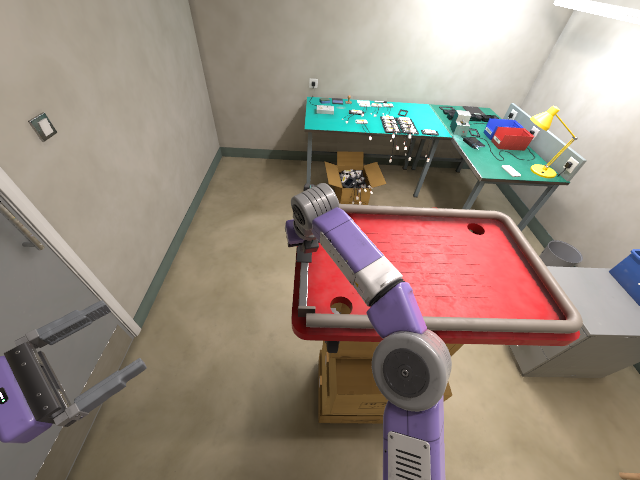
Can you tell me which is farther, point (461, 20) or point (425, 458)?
point (461, 20)

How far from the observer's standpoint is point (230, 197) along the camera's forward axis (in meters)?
2.845

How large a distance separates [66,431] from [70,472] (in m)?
0.224

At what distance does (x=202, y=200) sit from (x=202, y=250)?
0.686 meters

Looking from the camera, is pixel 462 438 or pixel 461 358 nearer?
pixel 462 438

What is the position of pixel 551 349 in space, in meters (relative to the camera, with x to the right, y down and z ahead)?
(1.288, 0.609, 1.549)

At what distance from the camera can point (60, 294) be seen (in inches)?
48.75

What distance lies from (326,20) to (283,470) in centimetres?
326.2

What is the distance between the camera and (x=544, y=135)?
2.220m

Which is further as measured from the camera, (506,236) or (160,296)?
(160,296)

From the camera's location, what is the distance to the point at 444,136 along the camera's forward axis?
7.911 ft

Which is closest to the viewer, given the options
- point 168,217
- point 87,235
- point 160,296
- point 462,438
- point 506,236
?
point 506,236

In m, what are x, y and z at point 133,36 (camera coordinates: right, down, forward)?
(-1.111, -1.212, 1.658)

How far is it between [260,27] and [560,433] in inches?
143.44

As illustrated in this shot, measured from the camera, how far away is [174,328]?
1.855 m

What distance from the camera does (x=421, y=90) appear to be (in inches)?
112.62

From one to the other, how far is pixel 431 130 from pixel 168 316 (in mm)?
2557

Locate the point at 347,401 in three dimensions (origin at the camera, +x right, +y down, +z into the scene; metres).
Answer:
(0.099, 0.582, 1.004)

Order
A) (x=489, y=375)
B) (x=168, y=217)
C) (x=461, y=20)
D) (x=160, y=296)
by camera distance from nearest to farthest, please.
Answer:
1. (x=489, y=375)
2. (x=160, y=296)
3. (x=168, y=217)
4. (x=461, y=20)

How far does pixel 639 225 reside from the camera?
1.867 m

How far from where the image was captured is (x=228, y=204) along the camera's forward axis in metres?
2.767

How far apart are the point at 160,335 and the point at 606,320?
2.524 m

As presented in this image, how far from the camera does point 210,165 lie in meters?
3.013
